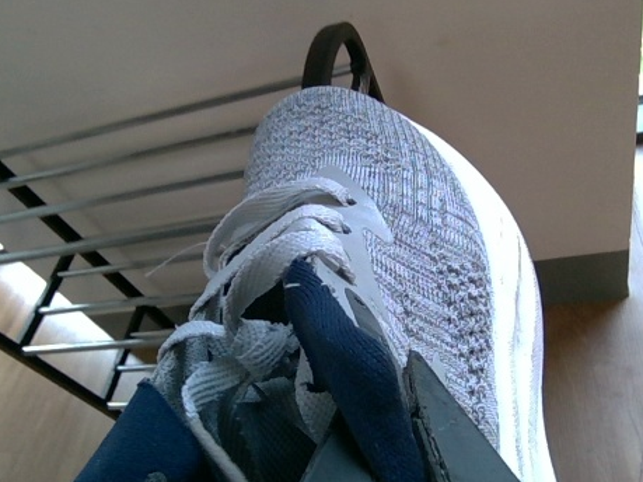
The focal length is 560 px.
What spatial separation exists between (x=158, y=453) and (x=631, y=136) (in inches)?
22.84

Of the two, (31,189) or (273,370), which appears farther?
(31,189)

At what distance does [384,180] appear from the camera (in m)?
0.144

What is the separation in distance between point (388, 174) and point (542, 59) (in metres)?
0.415

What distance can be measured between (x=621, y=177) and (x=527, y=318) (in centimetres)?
52.8

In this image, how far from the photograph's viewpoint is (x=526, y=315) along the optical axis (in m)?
0.142

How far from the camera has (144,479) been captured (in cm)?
9.7

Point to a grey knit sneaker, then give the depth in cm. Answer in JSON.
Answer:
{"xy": [419, 254], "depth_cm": 12.7}

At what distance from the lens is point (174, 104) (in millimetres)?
565

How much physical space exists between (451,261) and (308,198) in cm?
3.6

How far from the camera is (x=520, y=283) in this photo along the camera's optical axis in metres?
0.146

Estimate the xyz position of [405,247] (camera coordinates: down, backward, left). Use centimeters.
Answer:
(0.1, -12.7, -1.9)

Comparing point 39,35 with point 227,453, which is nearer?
point 227,453

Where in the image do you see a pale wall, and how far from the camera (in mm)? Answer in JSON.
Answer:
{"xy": [182, 0], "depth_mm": 485}

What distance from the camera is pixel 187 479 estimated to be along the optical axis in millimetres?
98

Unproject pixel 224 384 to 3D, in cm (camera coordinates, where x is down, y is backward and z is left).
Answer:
(2.6, -10.0, 1.7)

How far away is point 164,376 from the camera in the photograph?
4.16 inches

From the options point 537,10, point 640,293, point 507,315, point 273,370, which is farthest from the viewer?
point 640,293

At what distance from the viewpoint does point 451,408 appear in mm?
79
